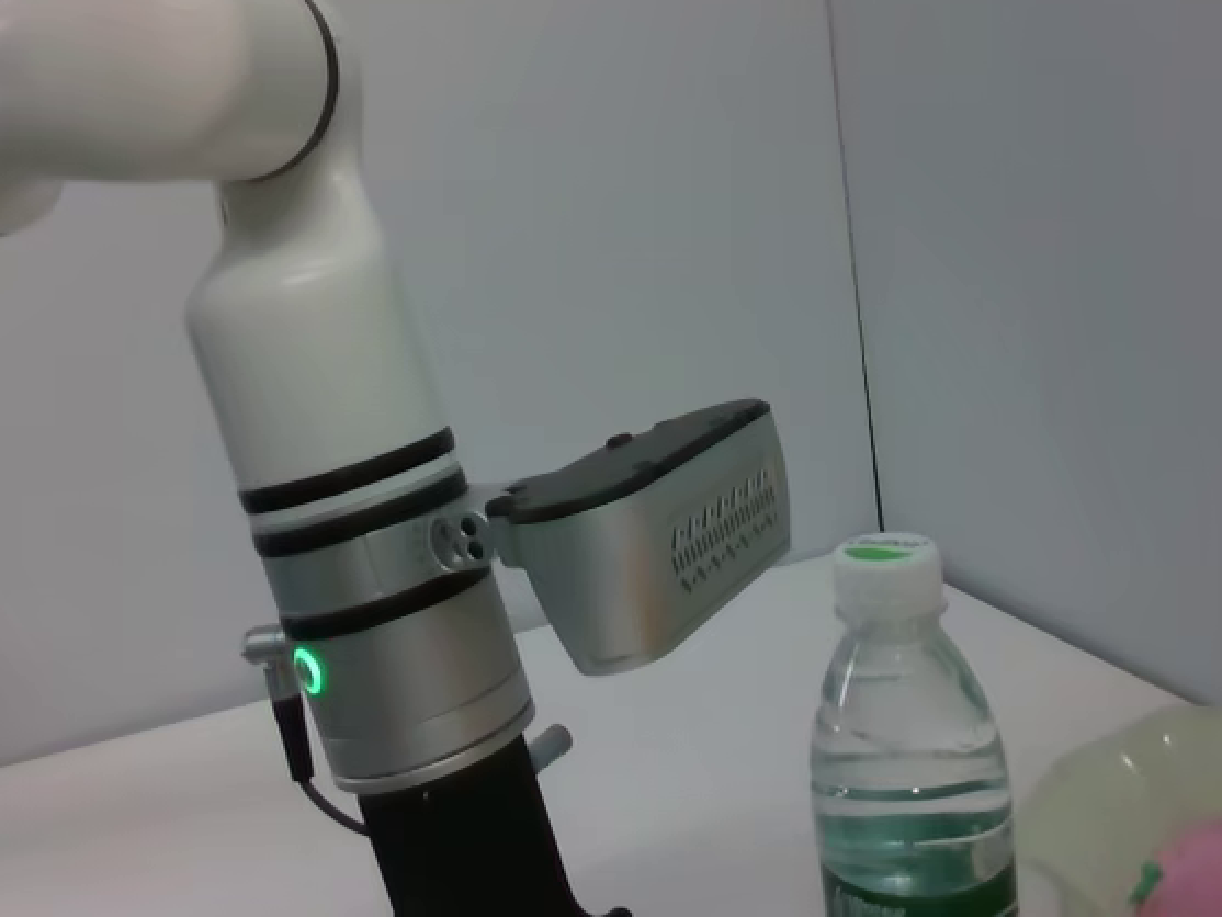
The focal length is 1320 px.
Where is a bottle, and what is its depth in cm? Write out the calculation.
Position in the image: (913, 812)
Endpoints: (815, 733), (992, 722)
Apparent size = √((992 - 815)² + (733 - 722)²) = 177 px
Physical size ≈ 5.3 cm
Distance from the camera = focal length · physical size / apparent size = 1320 · 5.3 / 177 = 39.5 cm
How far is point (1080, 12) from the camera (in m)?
0.639
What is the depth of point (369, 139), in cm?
79.5
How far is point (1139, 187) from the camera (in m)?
0.625
